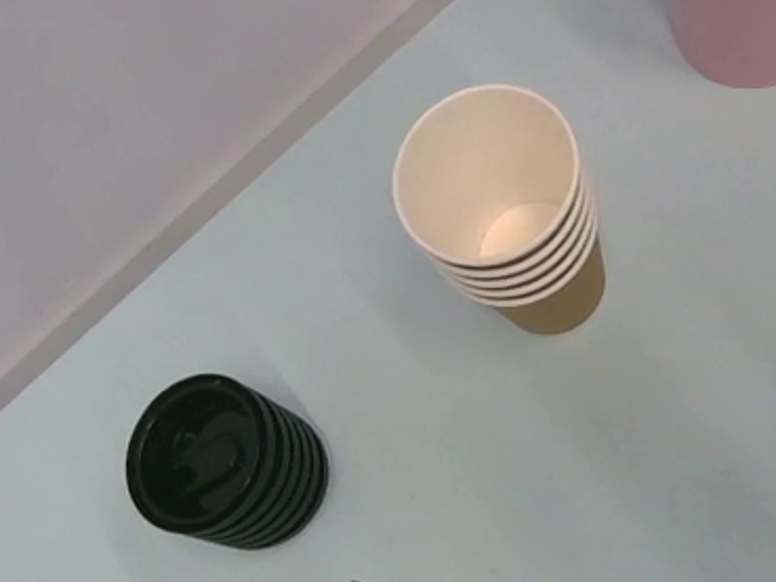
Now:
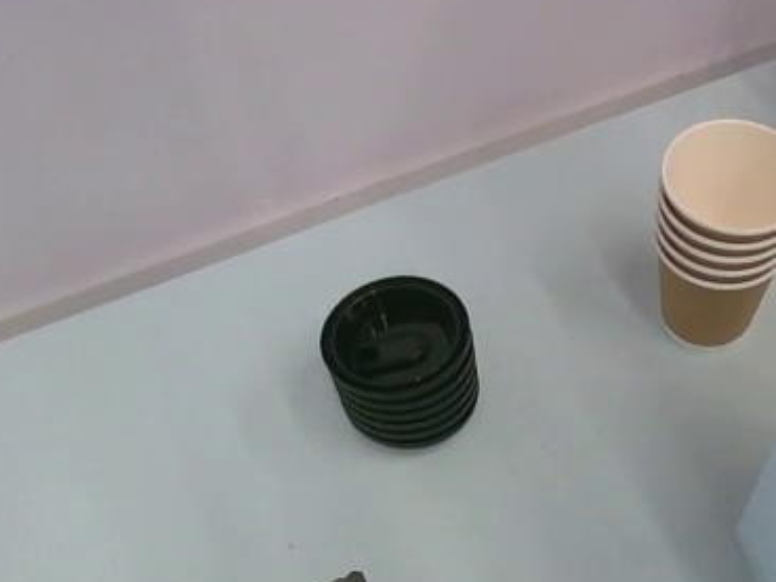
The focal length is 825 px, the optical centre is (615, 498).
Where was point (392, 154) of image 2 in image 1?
[174, 183]
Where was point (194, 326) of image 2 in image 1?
[45, 451]
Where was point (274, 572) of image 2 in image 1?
out of view
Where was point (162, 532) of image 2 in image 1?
out of view
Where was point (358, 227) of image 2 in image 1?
[168, 285]
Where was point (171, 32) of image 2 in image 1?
out of view
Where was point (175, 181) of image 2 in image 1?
out of view
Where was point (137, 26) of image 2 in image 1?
out of view
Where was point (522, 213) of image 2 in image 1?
[331, 211]
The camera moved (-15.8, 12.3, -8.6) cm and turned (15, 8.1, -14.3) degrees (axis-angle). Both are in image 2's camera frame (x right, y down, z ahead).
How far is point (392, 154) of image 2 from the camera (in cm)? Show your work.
In image 1: (174, 183)
Lens distortion: small
With the camera's turn undone = (174, 183) rotated by (-15, -8.1, 14.3) degrees = (124, 285)
Shift in x = 124 − 392 = -268 px
Pixels from centre = 124 − 615 = -491 px
Depth = (focal length × move right − pixels from centre × move ahead) ÷ shift = (825 × (-15.8) − (-491) × (-8.6)) ÷ (-268) = (-13035 − 4222.6) ÷ (-268) = -17257.6 ÷ (-268) = 64.4 cm
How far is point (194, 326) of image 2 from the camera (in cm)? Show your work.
In image 1: (45, 451)
Lens distortion: small
With the camera's turn undone = (45, 451) rotated by (-15, -8.1, 14.3) degrees = (-138, 501)
Shift in x = -138 − 194 = -332 px
Pixels from centre = -138 − 615 = -753 px
Depth = (focal length × move right − pixels from centre × move ahead) ÷ shift = (825 × (-15.8) − (-753) × (-8.6)) ÷ (-332) = (-13035 − 6475.8) ÷ (-332) = -19510.8 ÷ (-332) = 58.8 cm
